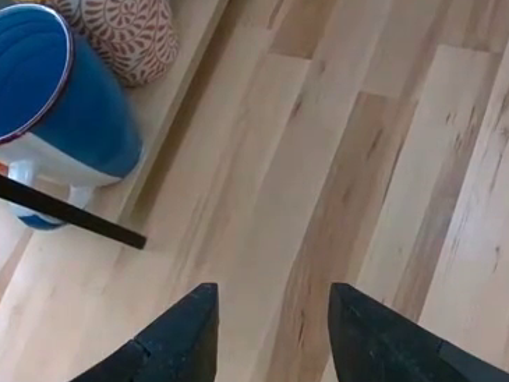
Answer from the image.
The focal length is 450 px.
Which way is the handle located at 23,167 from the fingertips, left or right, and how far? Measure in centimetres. Roughly 13.1 cm left.
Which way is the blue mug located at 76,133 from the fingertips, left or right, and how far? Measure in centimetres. Roughly 10.1 cm left.
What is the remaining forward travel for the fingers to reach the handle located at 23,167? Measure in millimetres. Around 148 mm to go.
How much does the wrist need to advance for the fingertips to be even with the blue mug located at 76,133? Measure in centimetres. Approx. 15.4 cm.
